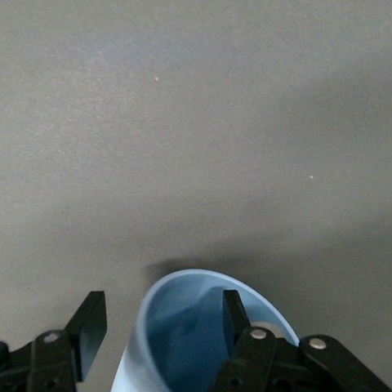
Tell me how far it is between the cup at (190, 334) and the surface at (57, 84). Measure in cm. Estimated: 15.0 centimeters.
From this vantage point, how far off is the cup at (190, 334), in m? About 0.173 meters from the camera.
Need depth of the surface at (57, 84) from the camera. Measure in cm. It's 15.8 centimeters away.
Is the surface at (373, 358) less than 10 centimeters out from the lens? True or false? false
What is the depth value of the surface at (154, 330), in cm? It's roughly 16.7 centimeters from the lens.
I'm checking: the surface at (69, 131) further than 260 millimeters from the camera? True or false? false
